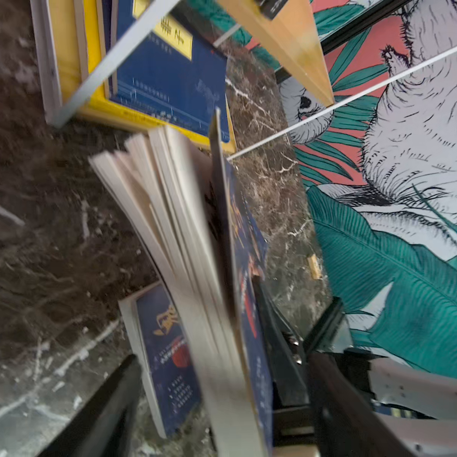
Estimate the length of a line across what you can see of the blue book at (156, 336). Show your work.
Physical size ≈ 14.8 cm
Endpoints: (142, 289), (182, 423)
Apparent size = √((182 - 142)² + (423 - 289)²) = 140 px
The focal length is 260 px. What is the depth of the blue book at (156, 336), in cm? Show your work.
Depth = focal length × physical size / apparent size = 260 × 14.8 / 140 = 27.5 cm
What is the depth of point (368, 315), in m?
0.808
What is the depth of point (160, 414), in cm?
26.6
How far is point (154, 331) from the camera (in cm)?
27.7
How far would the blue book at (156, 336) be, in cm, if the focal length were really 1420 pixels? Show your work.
Depth = focal length × physical size / apparent size = 1420 × 14.8 / 140 = 150.1 cm
